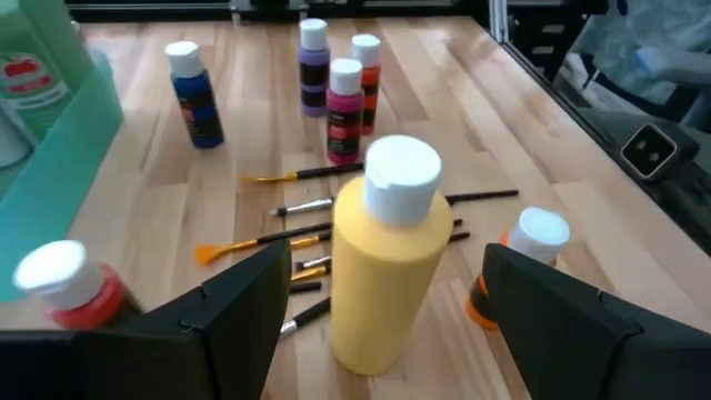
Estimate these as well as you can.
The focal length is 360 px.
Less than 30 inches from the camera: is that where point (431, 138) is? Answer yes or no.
Yes
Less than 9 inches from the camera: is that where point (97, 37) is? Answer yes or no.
No
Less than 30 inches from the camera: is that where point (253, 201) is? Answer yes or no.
Yes
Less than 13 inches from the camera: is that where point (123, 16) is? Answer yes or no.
No
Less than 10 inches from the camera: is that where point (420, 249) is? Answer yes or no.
Yes
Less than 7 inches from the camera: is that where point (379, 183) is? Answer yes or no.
Yes
